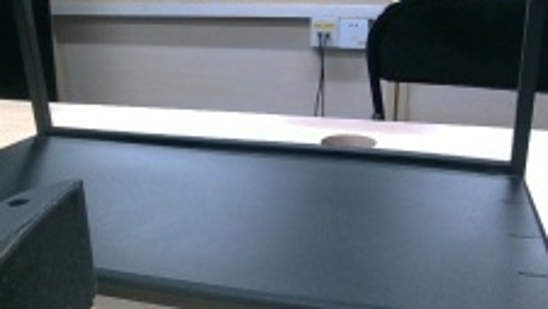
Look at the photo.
the camera and the surface at <169, 302> less than 1.5 feet apart?
Answer:
Yes
What is the depth value of the surface at <181, 6>? Give it in feet.
Answer:
6
What's the extra depth of the surface at <247, 71> beyond the surface at <515, 81>? Give it in feet.
Answer:
3
Let me know the depth of the surface at <332, 66>. Give it in feet.
Answer:
6
